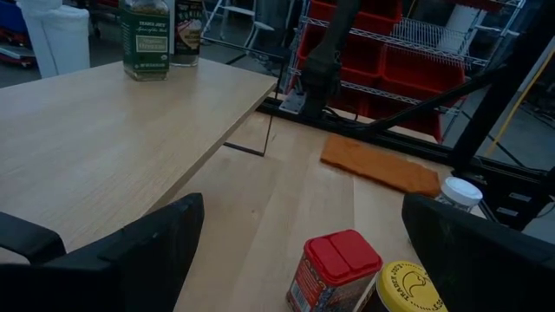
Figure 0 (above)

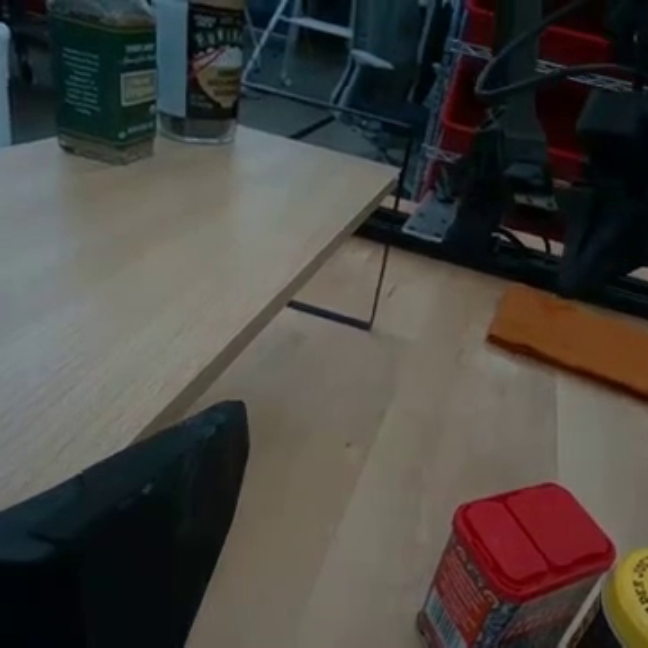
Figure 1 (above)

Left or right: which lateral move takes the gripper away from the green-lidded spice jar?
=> right
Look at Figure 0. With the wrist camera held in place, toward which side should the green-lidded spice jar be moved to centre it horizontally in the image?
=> right
